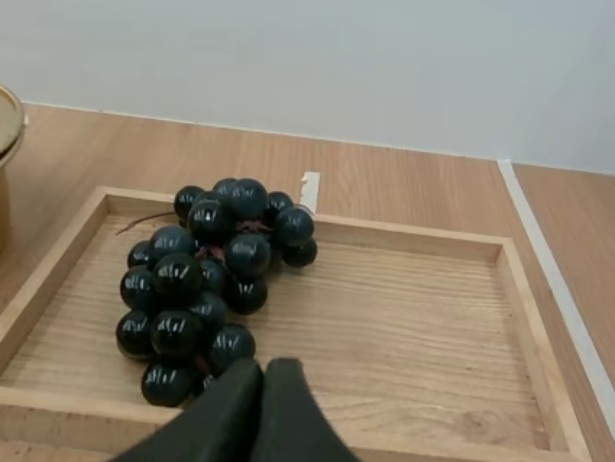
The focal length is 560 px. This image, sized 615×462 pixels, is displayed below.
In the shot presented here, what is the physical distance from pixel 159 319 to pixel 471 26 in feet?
1.072

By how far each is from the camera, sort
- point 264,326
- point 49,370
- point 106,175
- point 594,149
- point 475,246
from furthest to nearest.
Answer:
point 594,149 → point 106,175 → point 475,246 → point 264,326 → point 49,370

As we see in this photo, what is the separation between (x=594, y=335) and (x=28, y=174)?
38.4 cm

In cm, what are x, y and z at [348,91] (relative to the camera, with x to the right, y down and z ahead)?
(3.4, -11.4, 46.0)

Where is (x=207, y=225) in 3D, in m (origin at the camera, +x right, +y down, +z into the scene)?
(-0.048, -0.003, 0.273)

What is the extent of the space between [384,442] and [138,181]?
0.869ft

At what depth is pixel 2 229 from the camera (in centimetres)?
32.1

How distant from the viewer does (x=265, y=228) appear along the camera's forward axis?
29.9 centimetres

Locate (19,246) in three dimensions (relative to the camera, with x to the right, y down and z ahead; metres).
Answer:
(-0.169, 0.009, 0.335)

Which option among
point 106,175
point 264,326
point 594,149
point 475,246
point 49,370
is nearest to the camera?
point 49,370

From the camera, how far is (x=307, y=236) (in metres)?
0.298

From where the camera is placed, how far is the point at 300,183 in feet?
1.389

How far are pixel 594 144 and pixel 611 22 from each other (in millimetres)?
103

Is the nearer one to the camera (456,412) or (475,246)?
(456,412)

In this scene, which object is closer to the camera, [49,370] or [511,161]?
[49,370]

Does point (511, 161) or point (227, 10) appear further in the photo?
point (511, 161)

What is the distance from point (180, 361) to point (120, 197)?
0.142 m

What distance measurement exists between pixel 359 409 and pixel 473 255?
5.53 inches

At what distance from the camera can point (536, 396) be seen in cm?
26.5

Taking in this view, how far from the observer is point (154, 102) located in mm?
479

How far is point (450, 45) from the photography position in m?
0.431

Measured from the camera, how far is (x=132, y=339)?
0.797ft

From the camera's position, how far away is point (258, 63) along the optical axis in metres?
0.452
